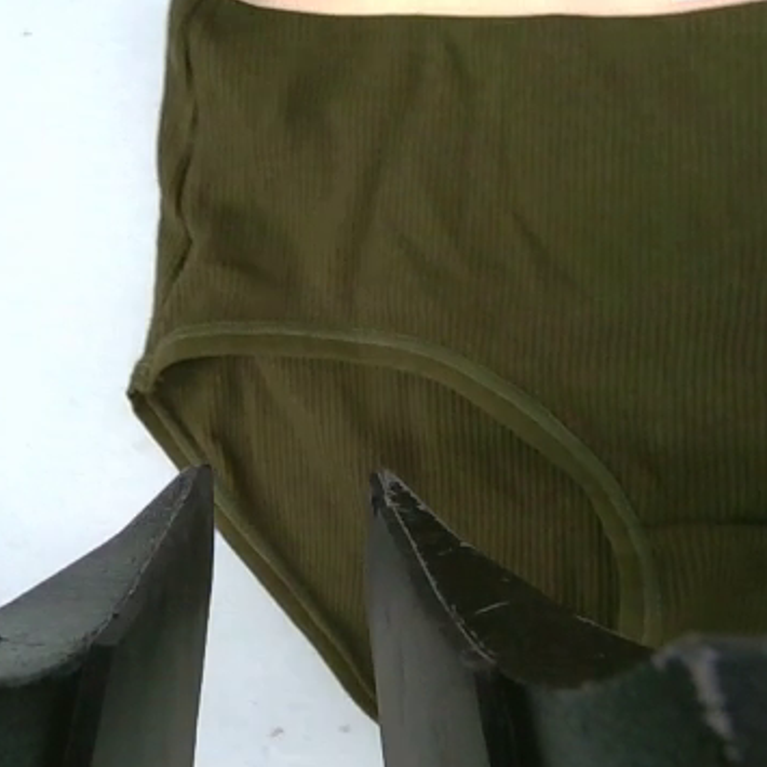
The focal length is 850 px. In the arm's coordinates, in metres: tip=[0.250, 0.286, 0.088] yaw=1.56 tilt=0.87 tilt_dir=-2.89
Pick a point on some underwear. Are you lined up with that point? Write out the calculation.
Underwear: at (569, 219)
Going straight down, the gripper lands at: (366, 424)
Offset right in the image ≈ 0.049 m
Offset up in the image ≈ 0.050 m
Image right, in the arm's axes = (cos(yaw), sin(yaw)) = (cos(1.56), sin(1.56)) = (0.011, 1.000)
Image up, in the arm's axes = (-sin(yaw), cos(yaw)) = (-1.000, 0.011)
Move = offset right × image right + offset up × image up = 0.049 × (0.011, 1.000) + 0.050 × (-1.000, 0.011) = (-0.049, 0.050) m
Target = tip + move = (0.250, 0.286) + (-0.049, 0.050) = (0.201, 0.336) m
Distance to move = √((-0.049)² + 0.050²) = 0.070 m
Lined up (within 0.02 m)? 0.070 ≥ 0.02, so no
